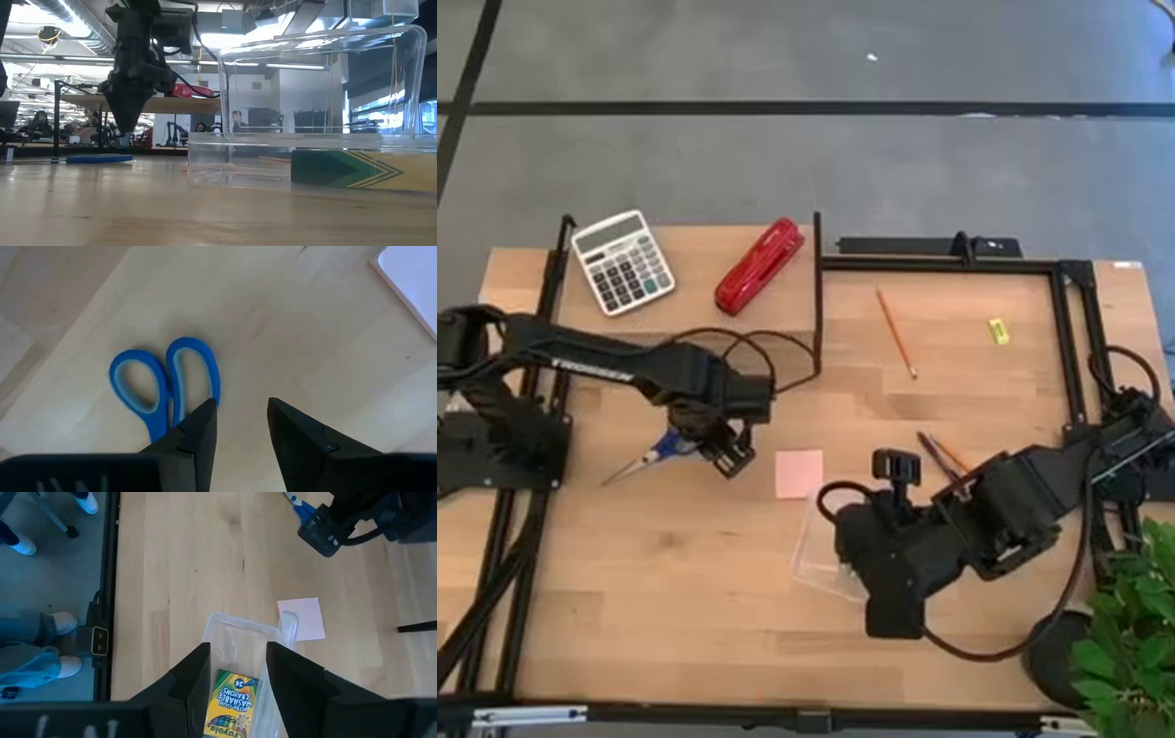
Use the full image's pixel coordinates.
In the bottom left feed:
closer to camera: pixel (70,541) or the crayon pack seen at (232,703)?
crayon pack seen at (232,703)
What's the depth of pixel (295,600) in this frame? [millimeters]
406
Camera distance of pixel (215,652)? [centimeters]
38.4
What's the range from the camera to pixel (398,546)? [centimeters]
44.4
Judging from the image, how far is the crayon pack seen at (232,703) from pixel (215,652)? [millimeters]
87
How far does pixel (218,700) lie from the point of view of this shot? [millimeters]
339
